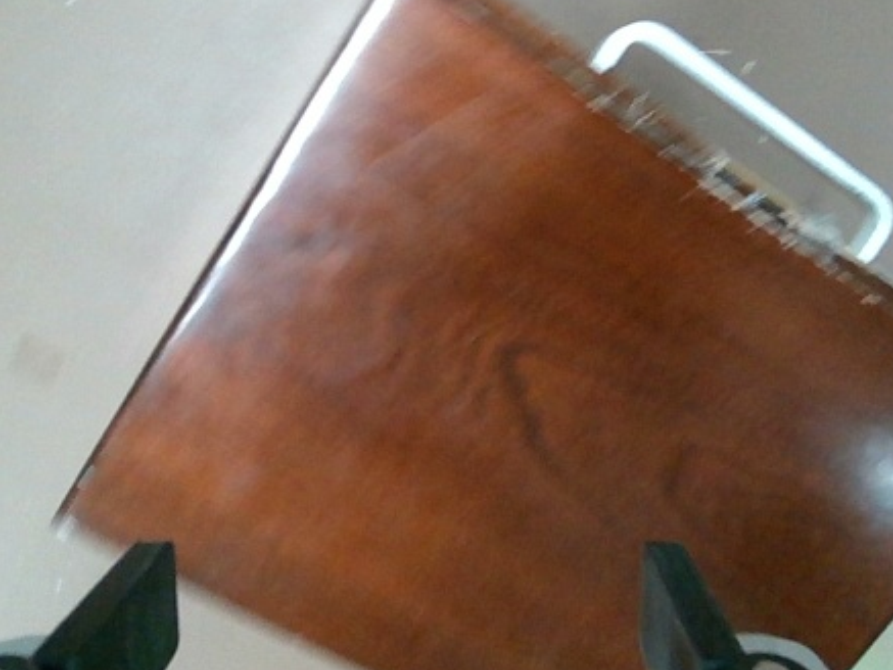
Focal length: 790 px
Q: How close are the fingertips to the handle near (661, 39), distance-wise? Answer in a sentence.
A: The gap is 41.4 cm.
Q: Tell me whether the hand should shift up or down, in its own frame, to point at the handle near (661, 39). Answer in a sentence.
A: Move up.
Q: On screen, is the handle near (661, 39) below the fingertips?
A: No.
